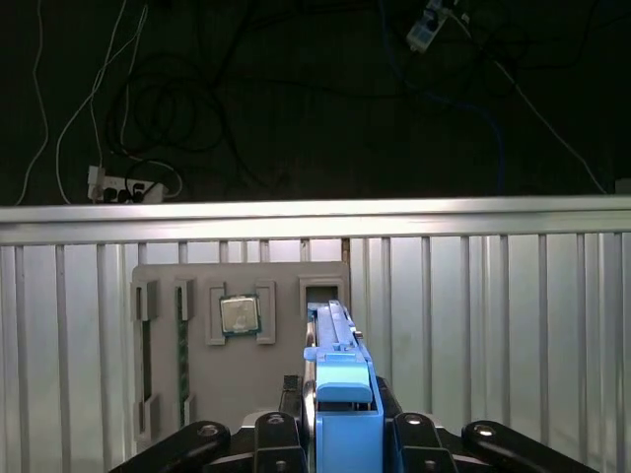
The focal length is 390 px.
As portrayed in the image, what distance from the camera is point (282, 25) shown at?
1.199 m

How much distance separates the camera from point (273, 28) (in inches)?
47.19

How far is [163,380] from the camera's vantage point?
373mm

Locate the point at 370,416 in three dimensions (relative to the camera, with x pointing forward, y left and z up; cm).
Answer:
(11.6, -1.6, -5.2)

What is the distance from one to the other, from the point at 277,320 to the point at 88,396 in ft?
0.663

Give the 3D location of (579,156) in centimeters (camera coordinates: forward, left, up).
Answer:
(124.6, -85.3, 27.6)

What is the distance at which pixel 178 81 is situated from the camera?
1.203m

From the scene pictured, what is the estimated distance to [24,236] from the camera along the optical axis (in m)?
0.376

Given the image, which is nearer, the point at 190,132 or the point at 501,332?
the point at 501,332

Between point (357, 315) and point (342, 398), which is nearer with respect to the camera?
point (342, 398)

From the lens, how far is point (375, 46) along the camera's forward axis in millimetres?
1211

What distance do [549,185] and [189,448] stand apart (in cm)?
141.2

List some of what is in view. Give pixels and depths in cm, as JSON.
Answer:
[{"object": "memory stick", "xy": [181, 345], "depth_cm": 35.7}, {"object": "grey fixture plate", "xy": [246, 375], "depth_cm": 37.6}, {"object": "disk", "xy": [335, 341], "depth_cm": 16.7}, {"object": "processor", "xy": [240, 313], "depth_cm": 36.3}]

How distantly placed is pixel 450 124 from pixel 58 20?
126.8 centimetres

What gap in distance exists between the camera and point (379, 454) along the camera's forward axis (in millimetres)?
116

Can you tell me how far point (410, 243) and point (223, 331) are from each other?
0.200m

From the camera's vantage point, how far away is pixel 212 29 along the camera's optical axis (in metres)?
1.198

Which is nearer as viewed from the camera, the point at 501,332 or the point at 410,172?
the point at 501,332
